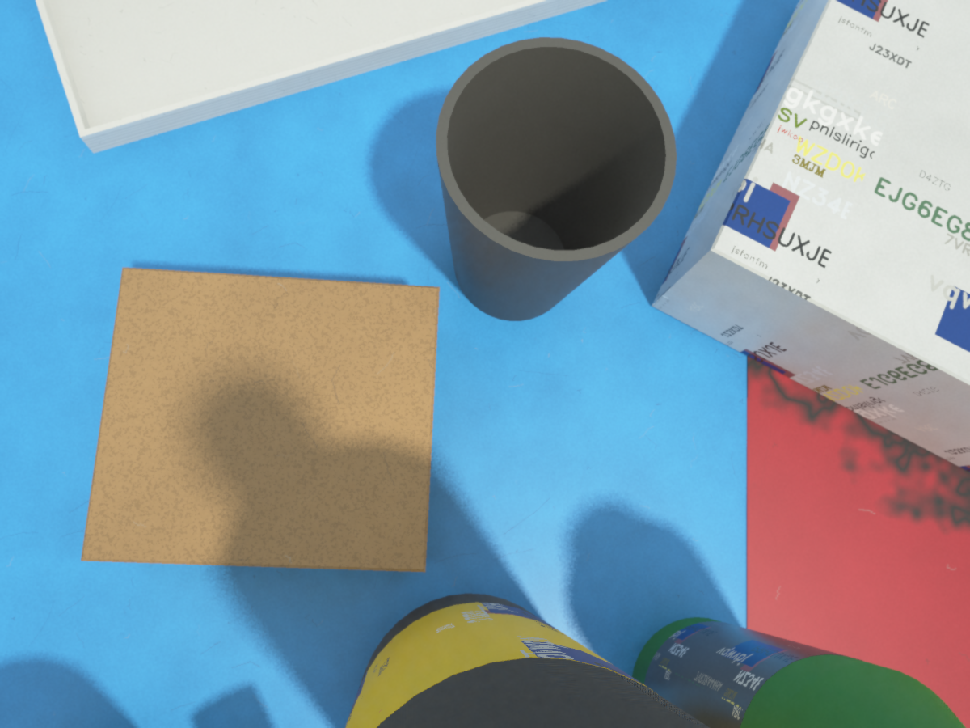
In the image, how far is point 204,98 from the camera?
294 millimetres

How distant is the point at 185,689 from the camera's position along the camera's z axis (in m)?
0.262

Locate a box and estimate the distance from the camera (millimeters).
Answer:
(266, 423), 234 millimeters

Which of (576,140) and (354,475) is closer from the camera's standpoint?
(354,475)

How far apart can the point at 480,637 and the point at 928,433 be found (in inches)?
8.27

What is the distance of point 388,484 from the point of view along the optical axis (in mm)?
234

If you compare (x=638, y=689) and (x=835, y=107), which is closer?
(x=638, y=689)

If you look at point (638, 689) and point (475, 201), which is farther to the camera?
point (475, 201)

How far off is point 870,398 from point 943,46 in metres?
0.123

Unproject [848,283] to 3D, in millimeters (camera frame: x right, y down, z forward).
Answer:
(114, -25, 246)

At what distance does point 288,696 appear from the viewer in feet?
0.868

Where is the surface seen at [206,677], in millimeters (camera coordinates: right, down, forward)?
(-93, 105, 263)

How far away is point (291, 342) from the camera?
0.240 meters

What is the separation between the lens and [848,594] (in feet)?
0.947

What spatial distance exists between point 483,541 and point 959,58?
0.233 metres

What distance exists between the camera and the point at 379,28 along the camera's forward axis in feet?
1.041

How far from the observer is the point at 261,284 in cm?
24.3

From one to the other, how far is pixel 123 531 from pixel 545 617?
0.465 ft
